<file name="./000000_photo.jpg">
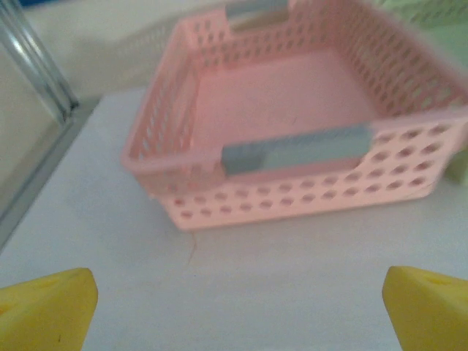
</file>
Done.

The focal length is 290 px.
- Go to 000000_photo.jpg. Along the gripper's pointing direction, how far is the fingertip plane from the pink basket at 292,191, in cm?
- 9.7 centimetres
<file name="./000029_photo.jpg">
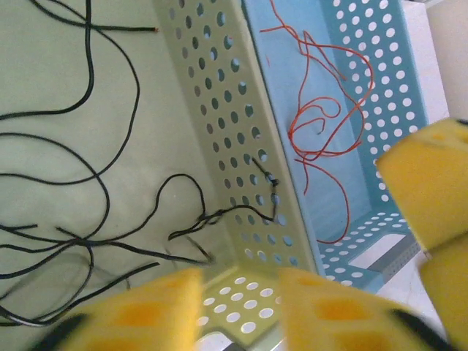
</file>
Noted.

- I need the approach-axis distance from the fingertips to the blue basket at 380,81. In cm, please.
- 26.1 centimetres
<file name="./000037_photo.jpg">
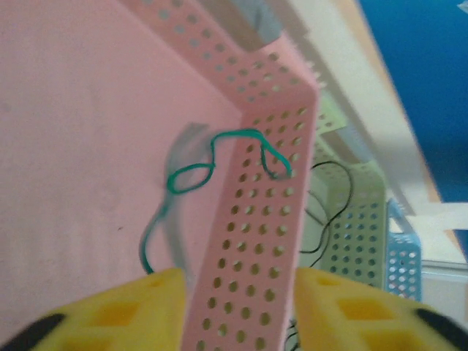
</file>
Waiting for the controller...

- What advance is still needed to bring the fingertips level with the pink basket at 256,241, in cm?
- 10.4 centimetres
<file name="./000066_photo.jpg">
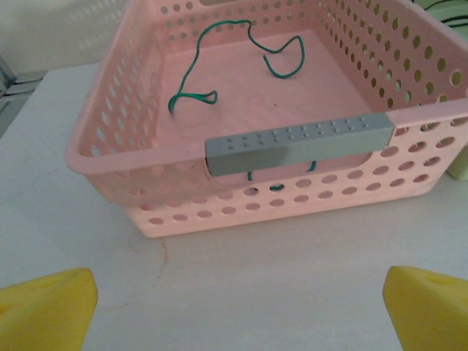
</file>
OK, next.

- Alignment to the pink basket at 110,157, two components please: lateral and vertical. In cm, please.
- left by 5.7 centimetres, up by 2.4 centimetres
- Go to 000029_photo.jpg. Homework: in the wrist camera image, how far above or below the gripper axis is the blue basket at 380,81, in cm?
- up by 2.9 centimetres
